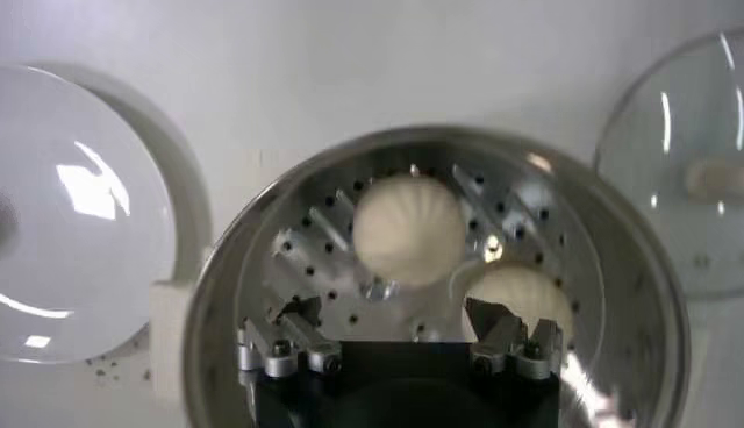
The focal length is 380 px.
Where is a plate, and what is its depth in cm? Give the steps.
Location: (69, 256)
Edge pixels: (87, 92), (87, 357)
Apparent span = 357 - 92 = 265 px
Physical span: about 29.4 cm
Distance from the camera = focal length * physical span / apparent span = 380 * 29.4 / 265 = 42.2 cm
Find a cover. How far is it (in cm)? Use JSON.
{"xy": [685, 175], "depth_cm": 40.5}
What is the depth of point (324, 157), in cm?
20.0
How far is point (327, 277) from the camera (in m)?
0.287
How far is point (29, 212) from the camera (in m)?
0.414
